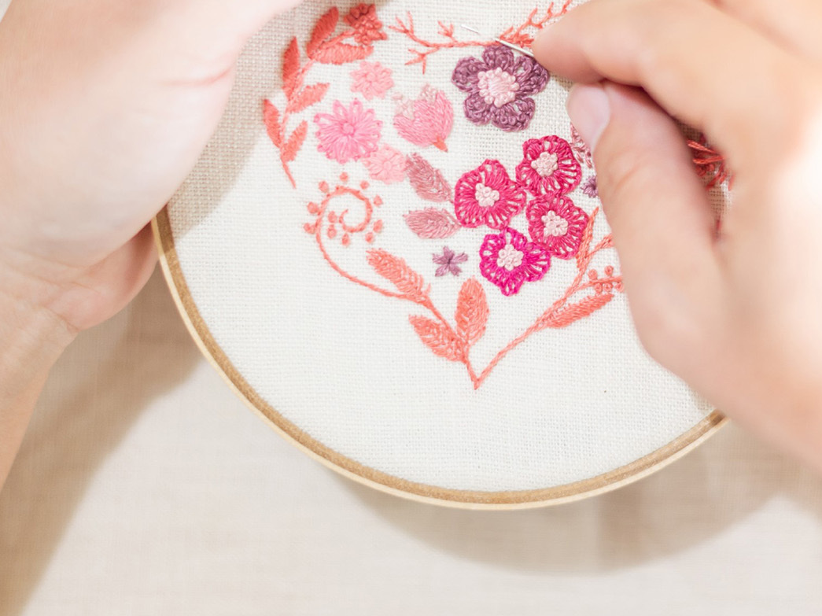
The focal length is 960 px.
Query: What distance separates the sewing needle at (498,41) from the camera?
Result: Somewhere near 22.4 cm.
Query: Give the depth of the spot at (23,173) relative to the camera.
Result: 22.4 cm, roughly.
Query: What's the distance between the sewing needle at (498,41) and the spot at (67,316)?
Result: ~14.1 cm
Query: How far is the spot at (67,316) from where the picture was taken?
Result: 25.9 cm.
